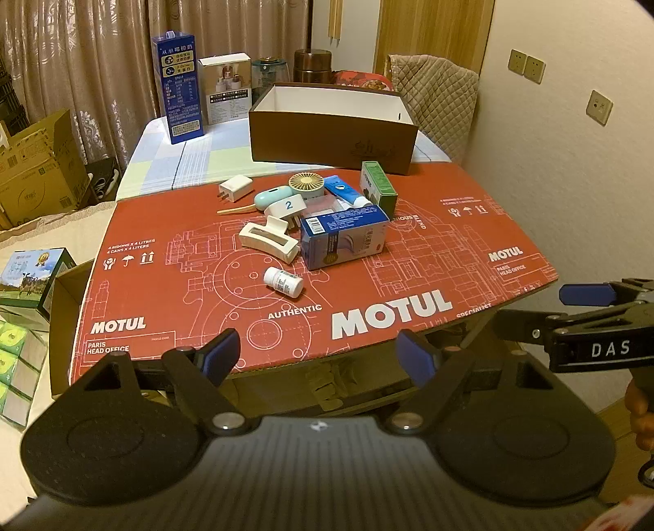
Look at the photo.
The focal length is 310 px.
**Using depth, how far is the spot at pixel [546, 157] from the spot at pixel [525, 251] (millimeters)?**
The direct distance between the spot at pixel [546, 157] and the spot at pixel [525, 251] works out to 627 mm.

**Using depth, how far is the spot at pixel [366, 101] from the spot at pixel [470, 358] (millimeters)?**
The direct distance between the spot at pixel [366, 101] and the spot at pixel [470, 358] works out to 788 mm.

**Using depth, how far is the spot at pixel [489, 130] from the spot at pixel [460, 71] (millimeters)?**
The direct distance between the spot at pixel [489, 130] and the spot at pixel [460, 71] works out to 280 mm.

